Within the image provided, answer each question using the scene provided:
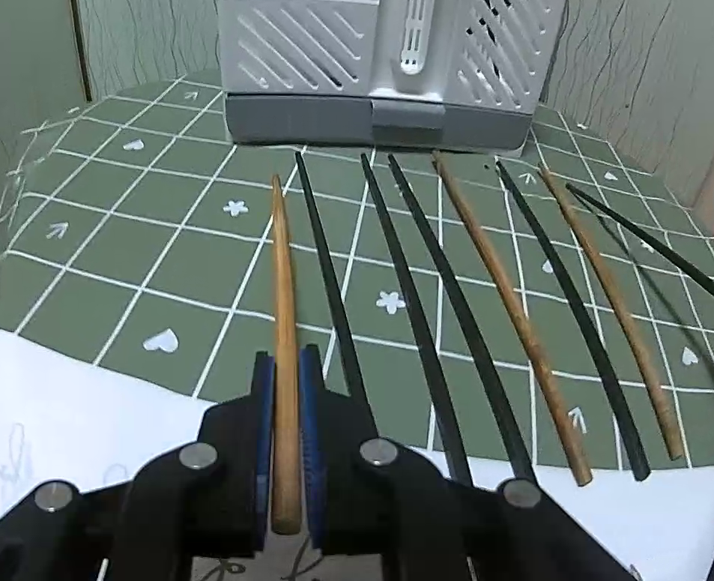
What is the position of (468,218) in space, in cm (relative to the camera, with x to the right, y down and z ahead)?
(7.0, -4.3, 27.9)

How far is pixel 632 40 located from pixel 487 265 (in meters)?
0.661

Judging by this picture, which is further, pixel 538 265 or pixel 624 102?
pixel 624 102

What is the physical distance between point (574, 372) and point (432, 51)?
0.730 feet

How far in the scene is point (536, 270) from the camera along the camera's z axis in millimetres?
258

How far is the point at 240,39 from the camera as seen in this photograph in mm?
258

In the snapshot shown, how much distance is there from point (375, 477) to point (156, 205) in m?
0.233

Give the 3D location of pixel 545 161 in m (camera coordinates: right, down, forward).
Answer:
(0.165, -0.106, 0.362)

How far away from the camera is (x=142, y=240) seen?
0.760ft

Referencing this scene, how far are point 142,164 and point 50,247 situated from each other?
94mm

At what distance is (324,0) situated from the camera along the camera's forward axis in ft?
0.806

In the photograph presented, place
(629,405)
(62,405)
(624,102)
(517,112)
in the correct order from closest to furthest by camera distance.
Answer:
(62,405), (629,405), (517,112), (624,102)

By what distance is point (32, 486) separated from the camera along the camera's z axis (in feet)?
0.437

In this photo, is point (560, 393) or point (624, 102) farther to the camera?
point (624, 102)

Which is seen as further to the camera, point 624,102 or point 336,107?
point 624,102

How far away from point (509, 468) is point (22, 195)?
323mm

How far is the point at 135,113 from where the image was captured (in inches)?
12.90

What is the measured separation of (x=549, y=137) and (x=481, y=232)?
0.667ft

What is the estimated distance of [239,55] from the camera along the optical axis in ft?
0.875

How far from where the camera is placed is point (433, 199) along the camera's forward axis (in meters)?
0.292

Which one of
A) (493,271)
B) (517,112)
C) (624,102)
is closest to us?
(493,271)

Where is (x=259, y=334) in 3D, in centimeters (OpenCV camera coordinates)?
(-4.3, 2.0, 20.3)

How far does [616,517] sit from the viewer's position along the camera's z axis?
160 mm
